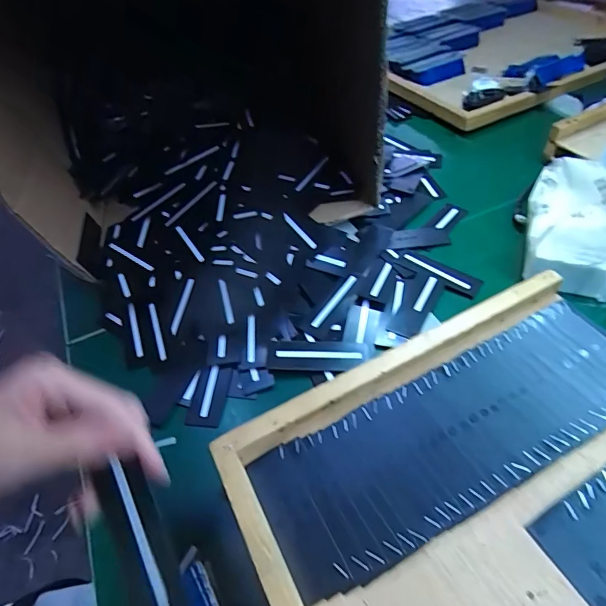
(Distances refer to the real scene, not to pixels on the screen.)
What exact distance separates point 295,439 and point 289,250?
0.776ft

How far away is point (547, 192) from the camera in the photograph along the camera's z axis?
466mm

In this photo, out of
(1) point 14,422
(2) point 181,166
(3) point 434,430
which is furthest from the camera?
(2) point 181,166

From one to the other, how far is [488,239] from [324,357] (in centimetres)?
25.5

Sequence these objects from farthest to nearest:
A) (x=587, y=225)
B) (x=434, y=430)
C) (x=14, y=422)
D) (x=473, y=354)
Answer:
(x=587, y=225), (x=473, y=354), (x=434, y=430), (x=14, y=422)

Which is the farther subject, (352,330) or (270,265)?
(270,265)

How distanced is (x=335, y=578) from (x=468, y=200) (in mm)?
482

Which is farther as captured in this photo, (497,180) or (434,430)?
(497,180)

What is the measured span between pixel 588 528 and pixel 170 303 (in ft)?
1.280

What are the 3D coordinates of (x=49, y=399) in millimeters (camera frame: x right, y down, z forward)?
(-128, 49, 213)

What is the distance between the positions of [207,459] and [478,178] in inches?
20.22

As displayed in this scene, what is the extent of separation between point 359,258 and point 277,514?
0.291 meters

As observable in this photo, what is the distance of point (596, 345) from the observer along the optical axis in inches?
11.84

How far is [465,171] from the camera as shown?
0.610 m

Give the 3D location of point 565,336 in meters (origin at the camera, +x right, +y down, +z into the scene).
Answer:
(0.200, 0.026, 0.312)

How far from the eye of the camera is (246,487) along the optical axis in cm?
24.9

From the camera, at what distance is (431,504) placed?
0.781 ft

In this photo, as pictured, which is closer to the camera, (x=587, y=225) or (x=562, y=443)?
(x=562, y=443)

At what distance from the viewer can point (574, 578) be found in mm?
209

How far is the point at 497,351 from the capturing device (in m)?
0.308

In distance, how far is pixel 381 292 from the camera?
430 mm

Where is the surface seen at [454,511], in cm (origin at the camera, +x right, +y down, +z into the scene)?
(8.9, 12.3, 23.5)

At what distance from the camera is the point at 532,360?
299 mm
